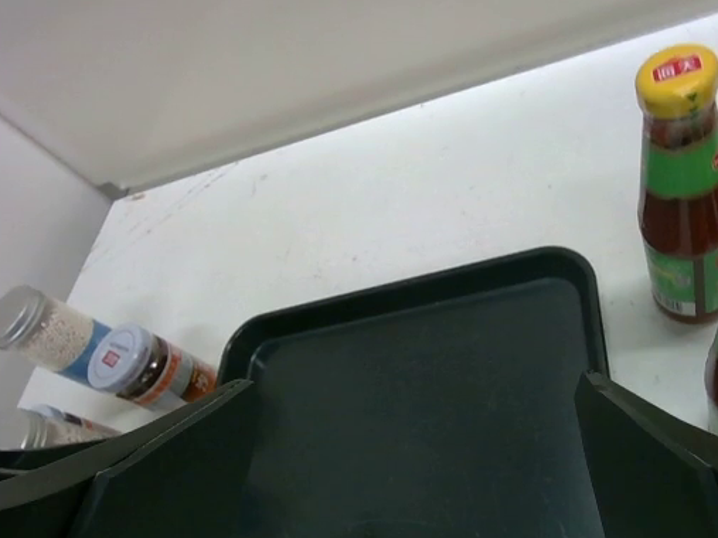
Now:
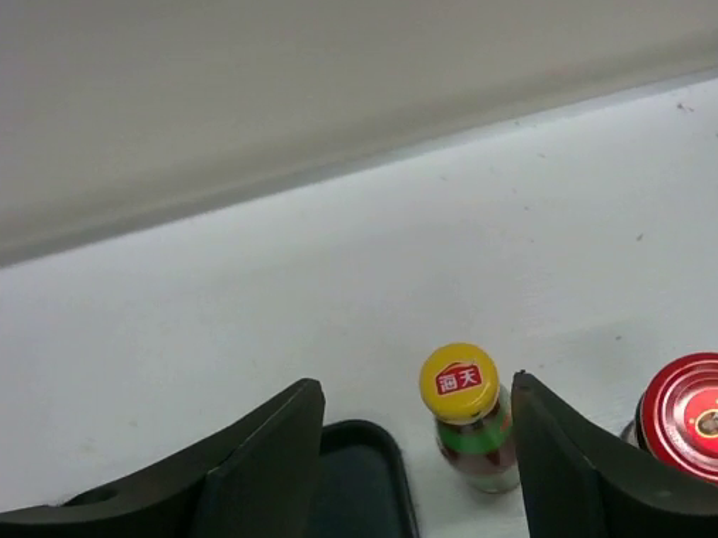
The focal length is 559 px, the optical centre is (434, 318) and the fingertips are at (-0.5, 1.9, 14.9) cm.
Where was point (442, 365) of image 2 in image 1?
[661, 61]
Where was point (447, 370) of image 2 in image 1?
[665, 63]
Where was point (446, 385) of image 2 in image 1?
[664, 74]
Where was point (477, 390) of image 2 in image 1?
[697, 74]
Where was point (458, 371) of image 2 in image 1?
[677, 62]
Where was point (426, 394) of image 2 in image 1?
[642, 85]
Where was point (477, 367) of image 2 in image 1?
[698, 57]
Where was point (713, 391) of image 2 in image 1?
out of view
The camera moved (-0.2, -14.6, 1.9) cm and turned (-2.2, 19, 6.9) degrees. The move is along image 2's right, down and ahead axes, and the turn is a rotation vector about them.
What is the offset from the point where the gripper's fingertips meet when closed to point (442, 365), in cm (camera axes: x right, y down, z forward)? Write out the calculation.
Match in image 1: (661, 61)
Lens distortion: small
Corrected for the turn = (661, 61) rotated by (2.2, -19, -6.9) degrees = (435, 39)
Parallax in y = 39 − 365 = -326 px
Pixels from centre = 39 − 318 = -279 px
Depth = (focal length × move down − pixels from centre × move ahead) / parallax = (559 × (-14.6) − (-279) × 1.9) / (-326) = (-8161.4 − (-530.1)) / (-326) = -7631.3 / (-326) = 23.4 cm
Right of the camera = (x − centre x) × depth / focal length = (442 − 434) × 23.4 / 559 = 0.3 cm
Down from the camera = (y − centre y) × depth / focal length = (365 − 318) × 23.4 / 559 = 2.0 cm
From the fingertips = (right, down, depth) − fingertips = (0.3, 2.0, 23.4) − (-0.5, 1.9, 14.9) = (0.8, 0.1, 8.5) cm
If I closed now, would that point be between the fingertips? no
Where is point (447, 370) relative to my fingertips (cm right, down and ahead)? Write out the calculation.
Match in image 1: (665, 63)
Lens distortion: small
Corrected for the turn = (665, 63) rotated by (2.2, -19, -6.9) degrees = (439, 41)
Parallax in y = 41 − 370 = -329 px
Pixels from centre = 41 − 318 = -277 px
Depth = (focal length × move down − pixels from centre × move ahead) / parallax = (559 × (-14.6) − (-277) × 1.9) / (-329) = (-8161.4 − (-526.3)) / (-329) = -7635.1 / (-329) = 23.2 cm
Right of the camera = (x − centre x) × depth / focal length = (447 − 434) × 23.2 / 559 = 0.5 cm
Down from the camera = (y − centre y) × depth / focal length = (370 − 318) × 23.2 / 559 = 2.2 cm
From the fingertips = (right, down, depth) − fingertips = (0.5, 2.2, 23.2) − (-0.5, 1.9, 14.9) = (1.0, 0.3, 8.3) cm
If I closed now, would that point be between the fingertips? no
